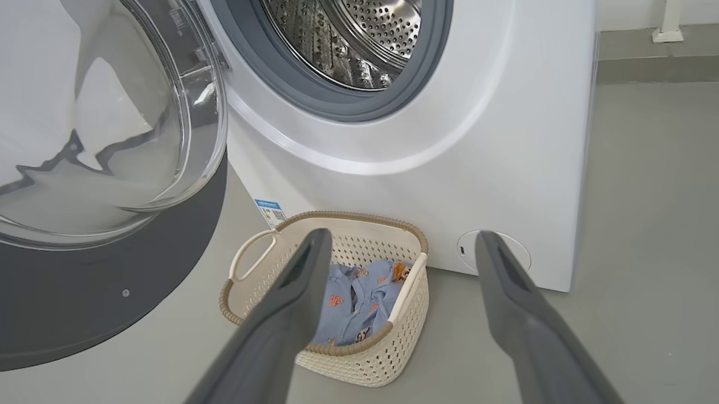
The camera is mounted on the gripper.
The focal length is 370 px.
Distance of the spot at 698,200 from camera < 1000 mm?
Options: No | Yes

Yes

Can you measure the spot at 544,55 to the spot at 243,16?
Options: 221 mm | 392 mm

392 mm

If you measured from the camera, would the spot at 674,232 or the spot at 385,22 be closer?
Options: the spot at 385,22 | the spot at 674,232

the spot at 674,232

What depth would a depth sensor at the camera report for the spot at 283,240?
Options: 177 mm | 93 mm | 642 mm | 337 mm

642 mm

what is distance of the spot at 554,259 to the camera
Options: 822 mm | 472 mm

472 mm

How far from the camera would you say the spot at 243,16 is?
Options: 498 mm | 919 mm

498 mm

The spot at 544,55 is how far from the camera?
Options: 75 mm | 313 mm | 153 mm | 639 mm

313 mm

Between the spot at 698,200 and the spot at 554,259, what's the distance?
Options: 196 mm | 347 mm

347 mm

